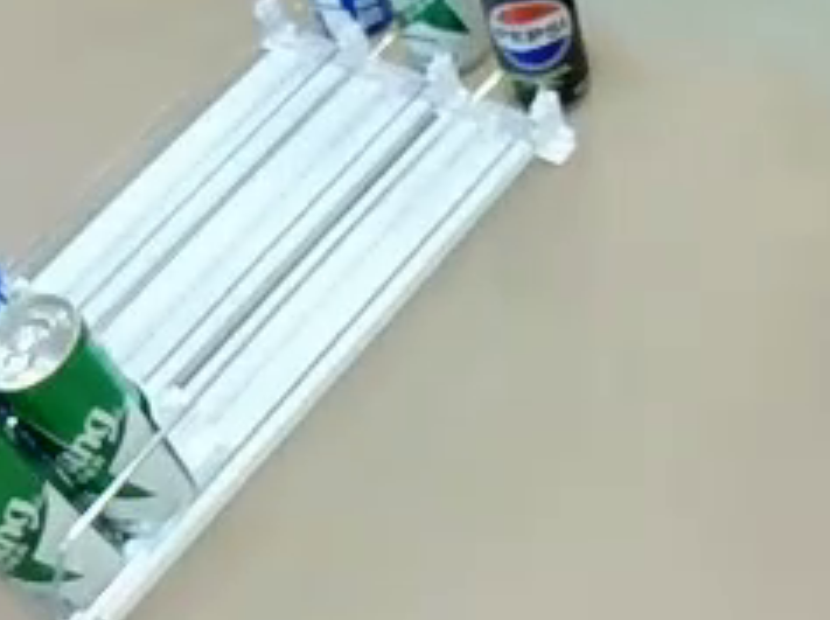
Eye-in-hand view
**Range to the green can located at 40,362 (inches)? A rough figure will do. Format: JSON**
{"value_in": 21}

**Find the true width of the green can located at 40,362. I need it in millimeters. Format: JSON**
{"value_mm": 48}

